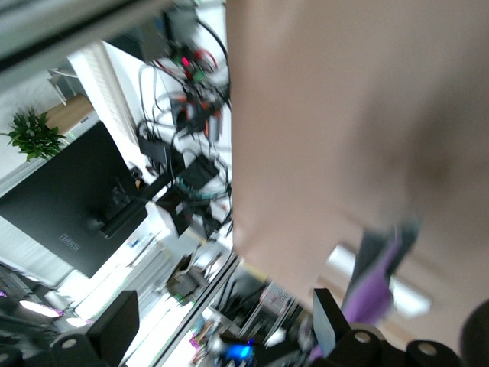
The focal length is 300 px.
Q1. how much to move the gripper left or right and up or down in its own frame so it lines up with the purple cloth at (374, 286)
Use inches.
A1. Go 6.4 in right and 3.1 in down.

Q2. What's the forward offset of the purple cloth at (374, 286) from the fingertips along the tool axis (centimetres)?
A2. Around 17.0 cm forward.

